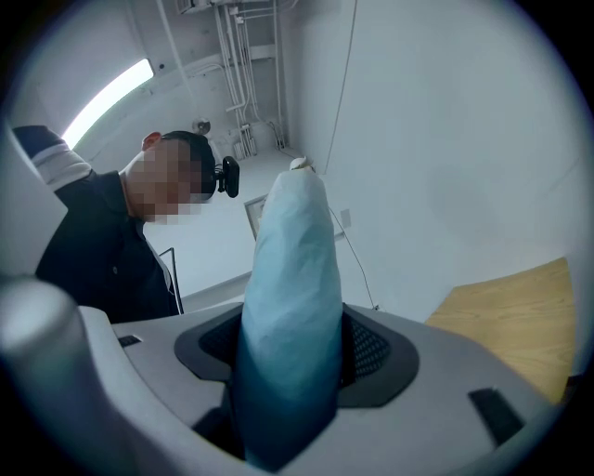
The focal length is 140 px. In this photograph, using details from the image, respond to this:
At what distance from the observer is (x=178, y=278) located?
1208 millimetres

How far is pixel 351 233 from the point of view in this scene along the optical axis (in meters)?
1.403

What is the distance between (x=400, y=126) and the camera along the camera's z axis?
1.736 feet

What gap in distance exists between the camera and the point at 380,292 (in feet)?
4.009

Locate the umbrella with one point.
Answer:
[290, 280]

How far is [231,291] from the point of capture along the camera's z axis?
1.285 metres

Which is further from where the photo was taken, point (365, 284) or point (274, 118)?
point (274, 118)

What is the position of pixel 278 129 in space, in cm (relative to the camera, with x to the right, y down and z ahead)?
(-24.9, -144.3, 165.6)

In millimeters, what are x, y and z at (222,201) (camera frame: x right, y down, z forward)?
(-901, -404, 1552)

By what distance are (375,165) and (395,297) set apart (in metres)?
1.100

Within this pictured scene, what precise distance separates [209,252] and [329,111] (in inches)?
68.83

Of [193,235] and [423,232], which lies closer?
[423,232]

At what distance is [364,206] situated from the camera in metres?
1.102

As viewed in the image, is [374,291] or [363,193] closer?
[363,193]

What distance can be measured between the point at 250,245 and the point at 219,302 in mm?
670

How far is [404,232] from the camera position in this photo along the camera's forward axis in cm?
80.2

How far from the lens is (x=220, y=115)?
121.8 cm

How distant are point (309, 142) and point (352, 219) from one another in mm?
1032
